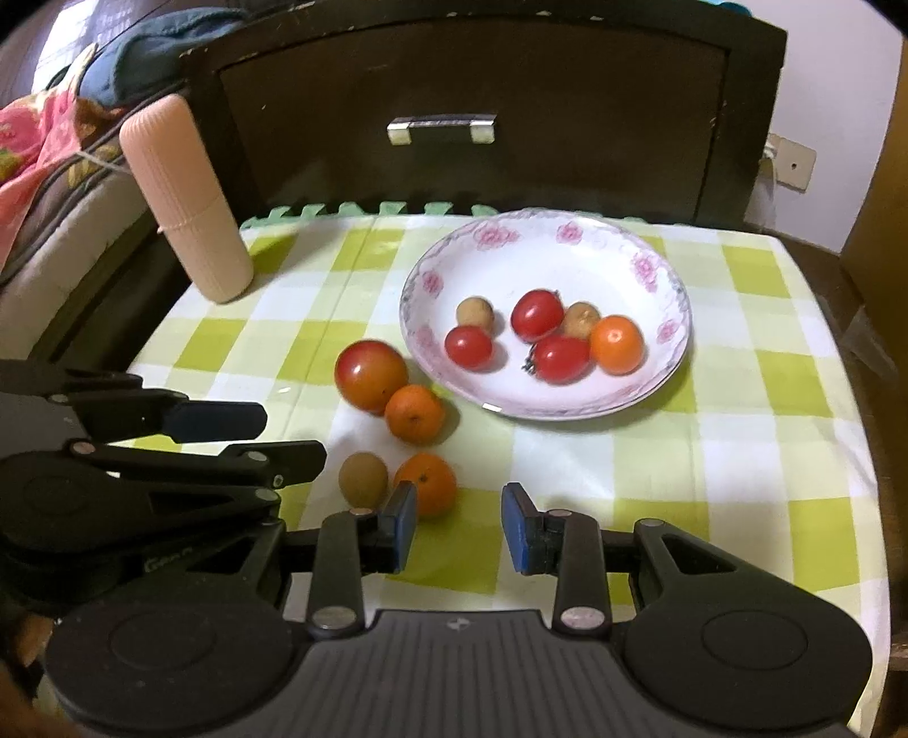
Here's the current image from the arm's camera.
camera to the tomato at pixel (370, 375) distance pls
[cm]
approximately 23.4cm
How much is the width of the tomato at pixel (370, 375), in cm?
approximately 4.1cm
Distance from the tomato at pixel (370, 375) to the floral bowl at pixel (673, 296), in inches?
approximately 7.7in
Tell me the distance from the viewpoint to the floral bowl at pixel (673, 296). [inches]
approximately 9.6in
